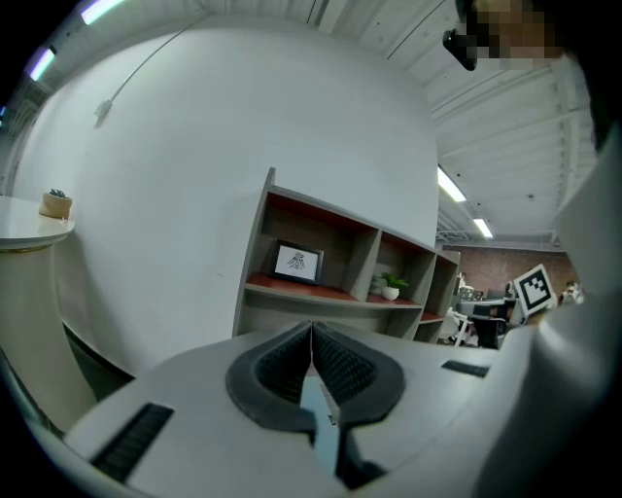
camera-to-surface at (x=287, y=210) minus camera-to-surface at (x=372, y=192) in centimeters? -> about -12 centimetres
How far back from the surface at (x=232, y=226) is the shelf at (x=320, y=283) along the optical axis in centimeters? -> about 6 centimetres
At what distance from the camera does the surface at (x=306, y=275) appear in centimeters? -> about 44 centimetres
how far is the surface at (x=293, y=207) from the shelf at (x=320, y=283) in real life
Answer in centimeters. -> about 26 centimetres
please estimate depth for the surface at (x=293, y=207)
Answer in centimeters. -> about 39 centimetres
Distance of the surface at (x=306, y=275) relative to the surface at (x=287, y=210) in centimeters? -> about 21 centimetres
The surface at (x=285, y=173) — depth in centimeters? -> about 46 centimetres
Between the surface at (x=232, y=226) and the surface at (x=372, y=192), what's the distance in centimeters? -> about 54 centimetres
